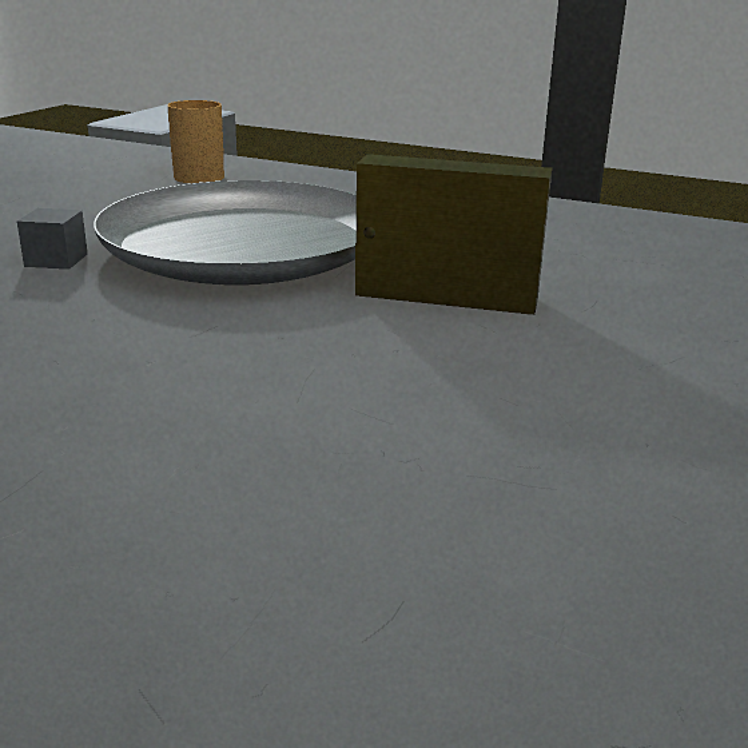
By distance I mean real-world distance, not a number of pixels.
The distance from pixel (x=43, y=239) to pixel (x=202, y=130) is 26.7 centimetres.
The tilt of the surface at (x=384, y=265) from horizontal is 90 degrees.
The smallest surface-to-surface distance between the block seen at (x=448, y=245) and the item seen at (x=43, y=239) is 21.6 centimetres.
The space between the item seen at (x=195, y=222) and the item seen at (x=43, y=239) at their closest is 0.9 centimetres.
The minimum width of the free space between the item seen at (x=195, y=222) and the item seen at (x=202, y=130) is 10.1 centimetres.
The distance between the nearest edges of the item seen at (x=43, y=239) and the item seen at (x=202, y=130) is 22.3 centimetres.
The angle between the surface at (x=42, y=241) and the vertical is 0 degrees.
